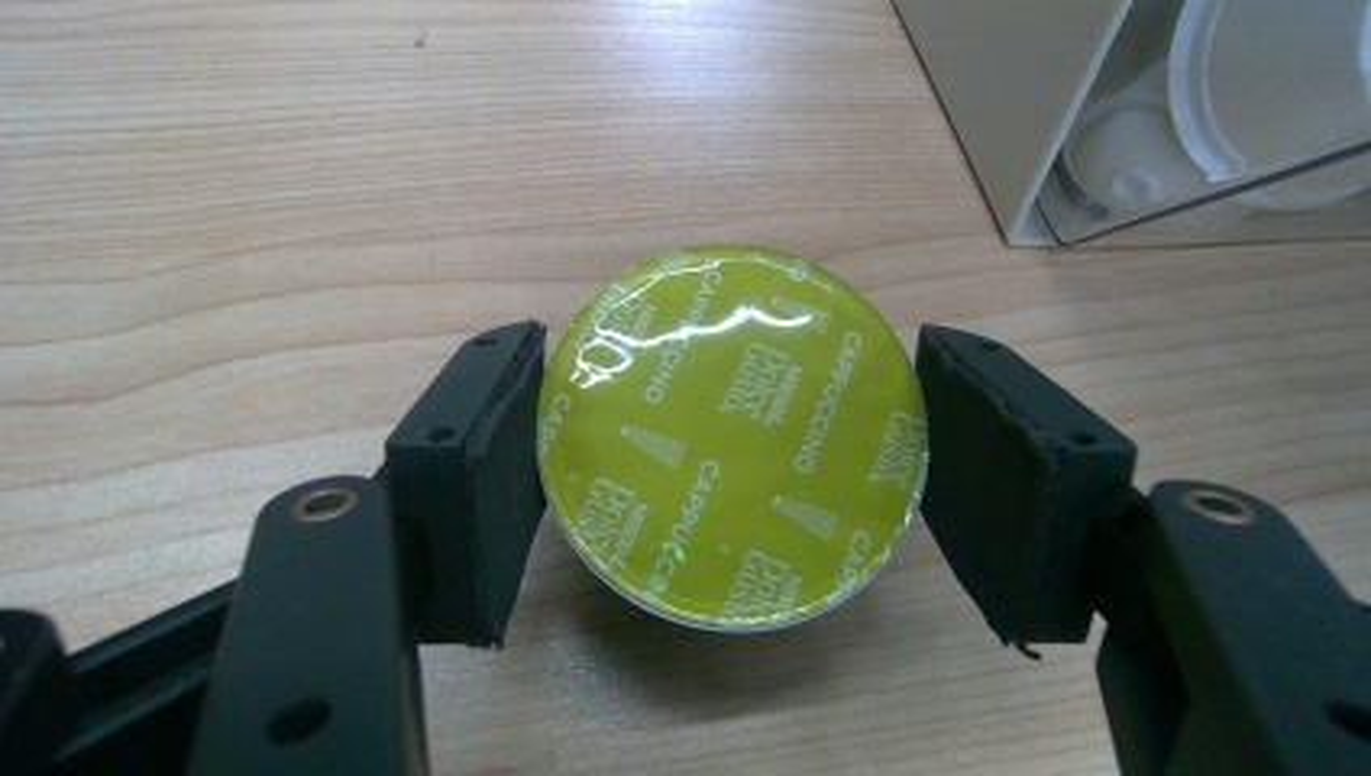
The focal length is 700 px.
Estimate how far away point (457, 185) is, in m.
0.158
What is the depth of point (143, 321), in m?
0.134
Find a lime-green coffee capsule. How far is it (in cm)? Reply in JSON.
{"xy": [735, 438], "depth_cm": 8.6}
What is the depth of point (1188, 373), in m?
0.152
